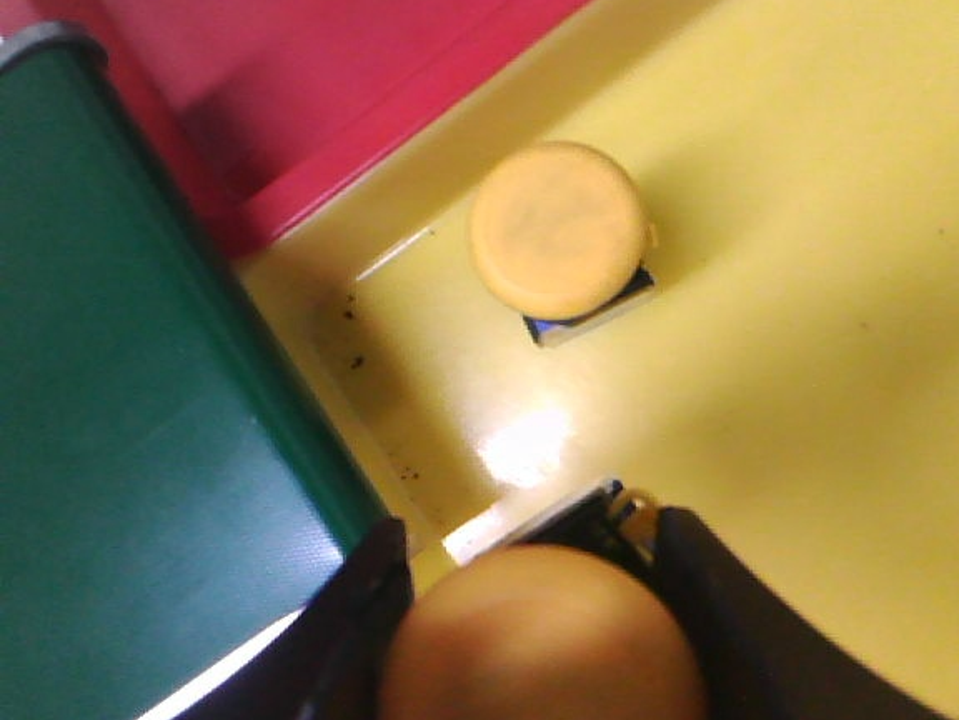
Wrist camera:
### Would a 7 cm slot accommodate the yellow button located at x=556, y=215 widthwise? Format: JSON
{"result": true}

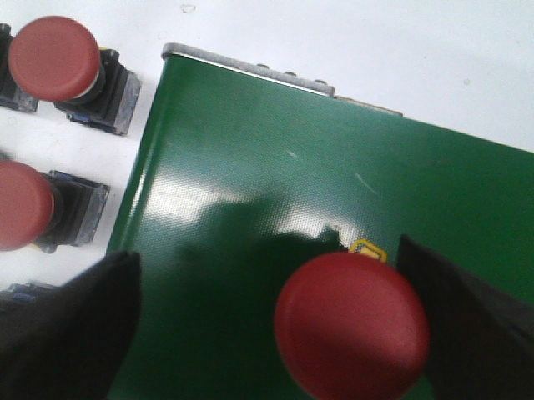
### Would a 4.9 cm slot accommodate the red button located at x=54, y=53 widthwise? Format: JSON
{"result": true}

